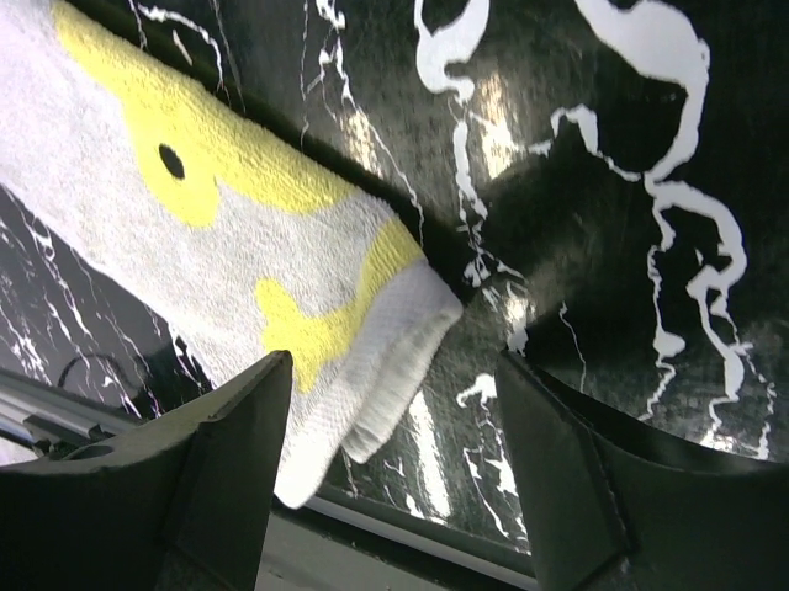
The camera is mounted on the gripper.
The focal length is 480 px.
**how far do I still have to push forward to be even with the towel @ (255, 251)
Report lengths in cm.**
Along the gripper's pointing direction, the towel lies ahead of the fingertips by 4.6 centimetres.

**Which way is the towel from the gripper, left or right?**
Measured against the claw, the towel lies left.

